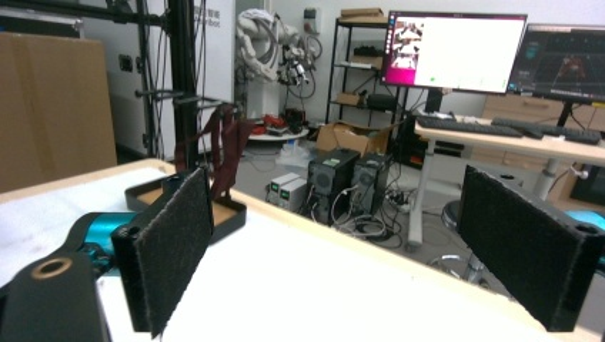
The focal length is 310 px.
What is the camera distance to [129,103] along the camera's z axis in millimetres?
2169

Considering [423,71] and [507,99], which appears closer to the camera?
[423,71]

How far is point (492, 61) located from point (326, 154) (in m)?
0.98

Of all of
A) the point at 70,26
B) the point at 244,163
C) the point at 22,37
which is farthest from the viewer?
the point at 244,163

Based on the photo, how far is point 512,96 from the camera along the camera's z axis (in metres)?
2.20

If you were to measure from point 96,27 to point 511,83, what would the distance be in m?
2.61

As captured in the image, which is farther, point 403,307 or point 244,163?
point 244,163

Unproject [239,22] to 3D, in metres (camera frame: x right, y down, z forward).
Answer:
(-0.574, -1.374, 2.831)

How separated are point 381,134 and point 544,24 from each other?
1402mm

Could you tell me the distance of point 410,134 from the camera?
9.651 feet

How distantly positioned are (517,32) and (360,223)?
1.24 meters

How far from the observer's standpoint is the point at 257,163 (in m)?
2.73

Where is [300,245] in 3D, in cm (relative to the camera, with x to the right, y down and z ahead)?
(-0.2, 11.0, 46.0)

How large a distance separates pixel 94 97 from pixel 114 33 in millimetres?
553

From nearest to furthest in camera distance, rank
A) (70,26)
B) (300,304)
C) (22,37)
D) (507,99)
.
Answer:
(300,304), (22,37), (70,26), (507,99)

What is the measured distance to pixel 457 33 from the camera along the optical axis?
1.51m

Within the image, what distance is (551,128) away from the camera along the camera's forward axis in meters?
1.53

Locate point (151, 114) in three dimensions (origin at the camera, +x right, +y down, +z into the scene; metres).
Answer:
(-0.635, -0.241, 1.309)

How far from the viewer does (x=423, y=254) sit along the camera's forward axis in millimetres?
1611

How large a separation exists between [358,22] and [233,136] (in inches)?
114.45

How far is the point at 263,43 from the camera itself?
3.09 metres

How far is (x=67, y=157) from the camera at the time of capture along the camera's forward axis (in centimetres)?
175.9
